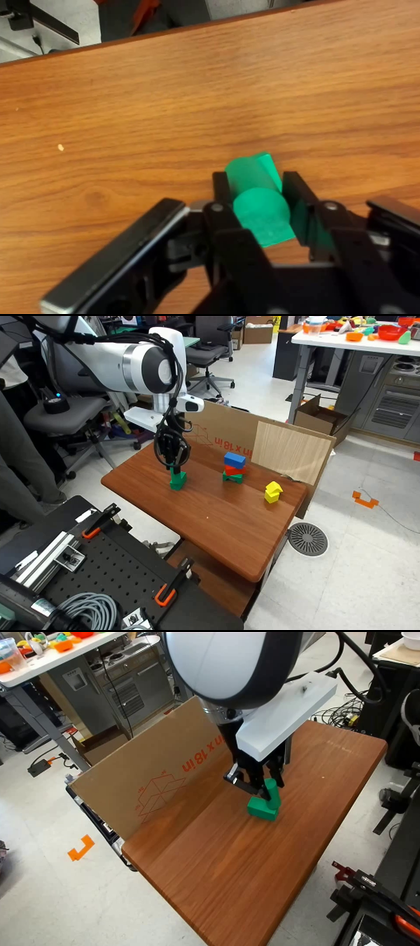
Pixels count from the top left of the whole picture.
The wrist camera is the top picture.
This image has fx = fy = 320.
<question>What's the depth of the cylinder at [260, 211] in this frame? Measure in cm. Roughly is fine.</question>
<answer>15</answer>
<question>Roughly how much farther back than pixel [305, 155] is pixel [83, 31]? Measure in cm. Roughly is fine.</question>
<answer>71</answer>
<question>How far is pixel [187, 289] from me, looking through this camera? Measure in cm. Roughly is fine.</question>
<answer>26</answer>
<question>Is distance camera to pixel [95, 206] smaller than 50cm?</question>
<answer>Yes</answer>
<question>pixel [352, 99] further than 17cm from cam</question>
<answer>Yes</answer>
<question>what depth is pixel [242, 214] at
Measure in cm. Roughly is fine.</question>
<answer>15</answer>
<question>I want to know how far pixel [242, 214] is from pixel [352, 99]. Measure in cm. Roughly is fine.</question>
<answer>14</answer>
